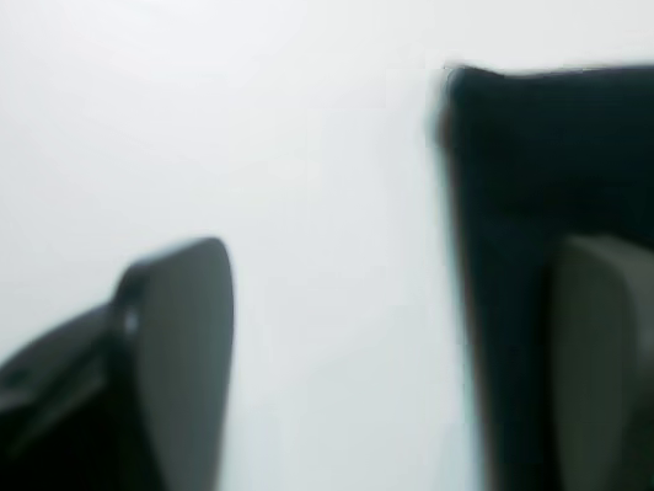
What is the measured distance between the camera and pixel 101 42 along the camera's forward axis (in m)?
0.123

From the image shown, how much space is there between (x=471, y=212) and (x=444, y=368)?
31 millimetres

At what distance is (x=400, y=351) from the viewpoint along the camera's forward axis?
0.418 feet

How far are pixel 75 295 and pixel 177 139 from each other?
32 mm

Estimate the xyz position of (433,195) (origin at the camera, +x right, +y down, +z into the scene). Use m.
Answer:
(0.021, -0.010, 0.130)

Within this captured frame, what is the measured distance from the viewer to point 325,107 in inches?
5.06

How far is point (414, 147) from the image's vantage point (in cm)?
13.1

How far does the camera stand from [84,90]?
4.82 inches

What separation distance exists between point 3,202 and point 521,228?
8.8cm

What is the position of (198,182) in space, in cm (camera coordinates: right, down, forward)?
(-2.2, -1.1, 12.5)

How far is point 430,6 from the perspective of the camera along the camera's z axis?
133 mm

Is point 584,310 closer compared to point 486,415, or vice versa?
point 584,310

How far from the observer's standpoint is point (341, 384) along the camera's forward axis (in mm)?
125

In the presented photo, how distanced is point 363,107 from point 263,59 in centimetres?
2.0

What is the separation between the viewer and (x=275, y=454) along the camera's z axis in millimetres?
123

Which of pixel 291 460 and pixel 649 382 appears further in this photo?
pixel 291 460

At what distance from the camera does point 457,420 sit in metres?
0.128

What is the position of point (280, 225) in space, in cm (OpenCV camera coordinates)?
(-0.8, -0.3, 12.6)

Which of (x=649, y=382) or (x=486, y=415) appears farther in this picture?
(x=486, y=415)

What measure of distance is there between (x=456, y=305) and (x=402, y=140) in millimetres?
33

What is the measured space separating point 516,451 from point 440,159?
5.8 cm
